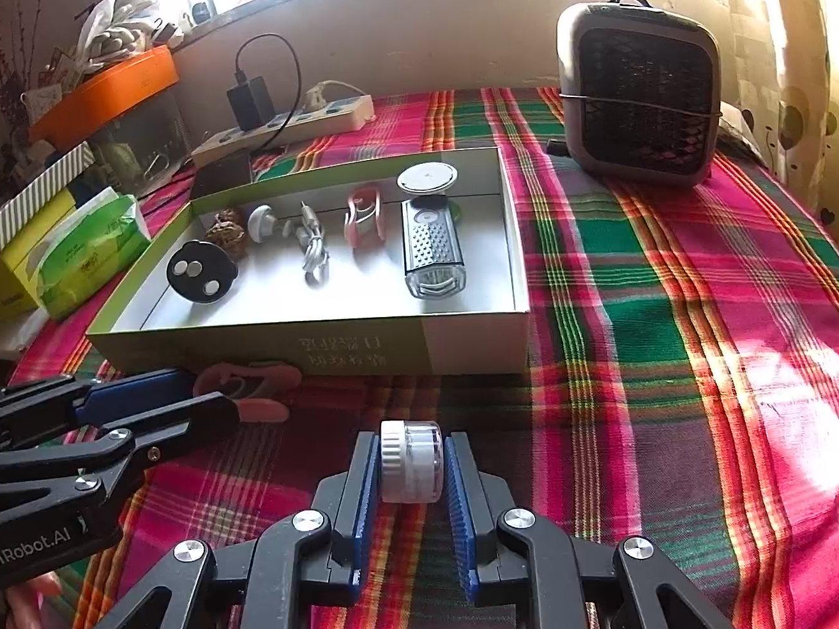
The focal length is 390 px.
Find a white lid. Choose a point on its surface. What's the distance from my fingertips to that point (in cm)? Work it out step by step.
Where the fingertips would meet: at (411, 453), depth ≈ 12.9 cm
White lid: at (411, 460), depth ≈ 10.2 cm
Ahead = object depth - fingertip depth = 10.2 - 12.9 = -2.7 cm
Right of the fingertips ≈ 0.0 cm
Down from the fingertips ≈ -0.6 cm
Straight-line distance = sqrt(ahead^2 + right^2 + down^2) = sqrt((-2.7)^2 + 0.0^2 + (-0.6)^2) = 2.8 cm
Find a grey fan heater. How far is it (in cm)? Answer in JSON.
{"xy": [641, 103], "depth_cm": 18.3}
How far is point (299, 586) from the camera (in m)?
0.060
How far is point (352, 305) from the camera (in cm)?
19.6
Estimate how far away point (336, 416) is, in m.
0.156
